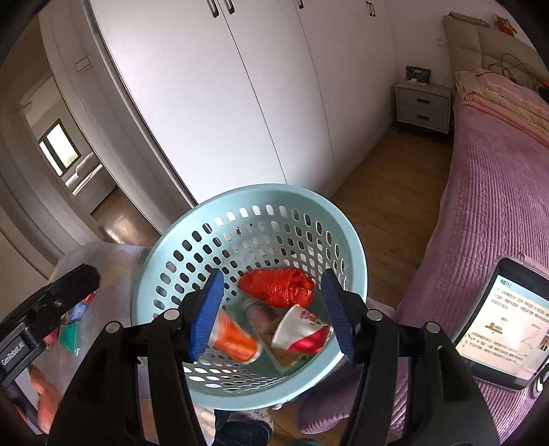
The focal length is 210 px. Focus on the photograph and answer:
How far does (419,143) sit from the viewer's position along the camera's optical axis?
4.292ft

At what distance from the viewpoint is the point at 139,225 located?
1.847 metres

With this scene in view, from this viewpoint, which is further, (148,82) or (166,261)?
(148,82)

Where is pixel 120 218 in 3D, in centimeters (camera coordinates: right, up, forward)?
(-191.8, 5.5, 213.9)

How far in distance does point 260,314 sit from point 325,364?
24.2cm

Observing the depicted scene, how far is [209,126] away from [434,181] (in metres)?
1.300

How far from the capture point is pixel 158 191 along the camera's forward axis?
103.9cm

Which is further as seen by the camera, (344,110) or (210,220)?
(344,110)

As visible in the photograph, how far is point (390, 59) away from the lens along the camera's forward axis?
3.809ft

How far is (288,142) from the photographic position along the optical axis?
800 millimetres

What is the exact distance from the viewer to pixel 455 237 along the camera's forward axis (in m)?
0.325

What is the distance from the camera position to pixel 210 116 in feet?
1.723

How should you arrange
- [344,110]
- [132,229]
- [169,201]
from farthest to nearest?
1. [132,229]
2. [169,201]
3. [344,110]

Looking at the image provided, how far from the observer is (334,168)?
1122mm

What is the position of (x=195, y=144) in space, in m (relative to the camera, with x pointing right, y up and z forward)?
(-0.219, 0.215, 0.527)

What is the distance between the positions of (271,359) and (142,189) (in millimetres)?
1050

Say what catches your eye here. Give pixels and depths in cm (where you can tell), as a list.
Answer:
- light blue perforated basket (193, 219): 28.7 cm
- small bottle (257, 312): 35.2 cm
- orange paper cup (236, 338): 26.1 cm
- phone (504, 325)
- crumpled red bag (278, 286): 33.7 cm
- purple bed (490, 191)
